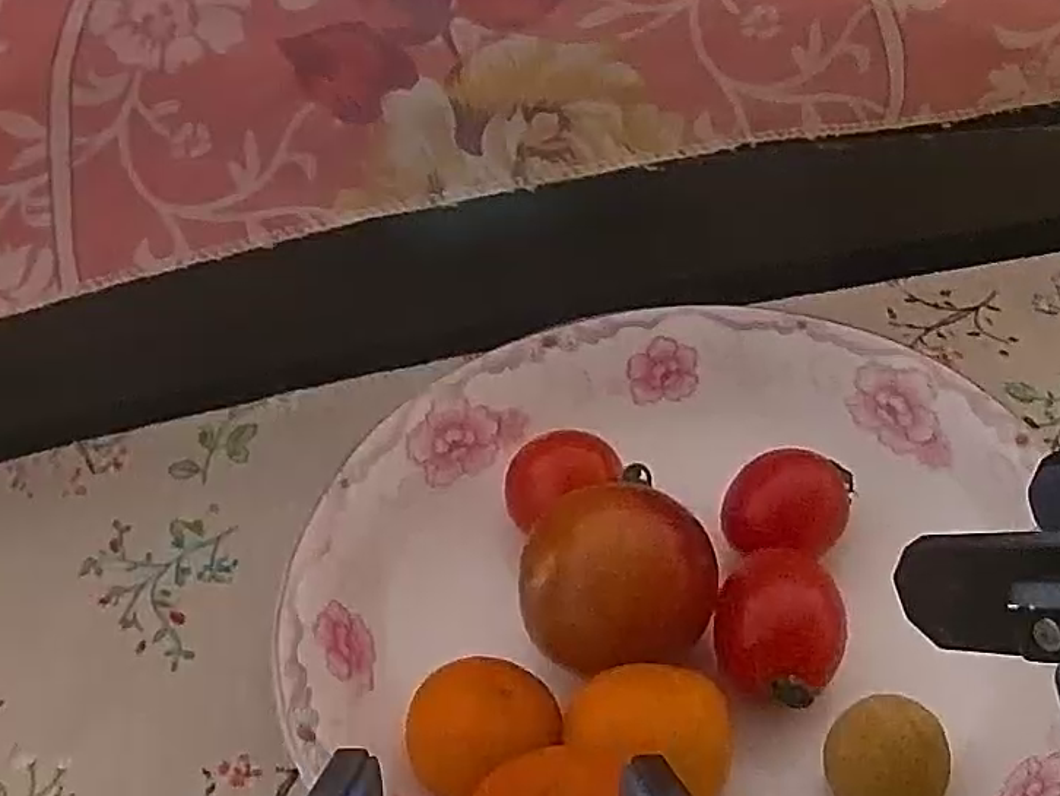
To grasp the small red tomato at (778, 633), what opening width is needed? My estimate is 2.8 centimetres.
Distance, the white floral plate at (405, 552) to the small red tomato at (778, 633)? Estimated: 9.1 centimetres.
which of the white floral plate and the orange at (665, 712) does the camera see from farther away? The white floral plate is further.
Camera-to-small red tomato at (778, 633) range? 21.9 centimetres or so.
